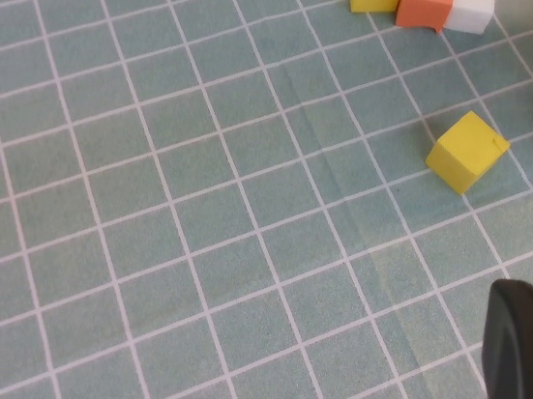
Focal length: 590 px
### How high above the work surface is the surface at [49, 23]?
0.0 inches

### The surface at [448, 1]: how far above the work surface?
1.5 inches

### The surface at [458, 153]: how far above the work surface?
1.5 inches

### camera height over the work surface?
14.8 inches

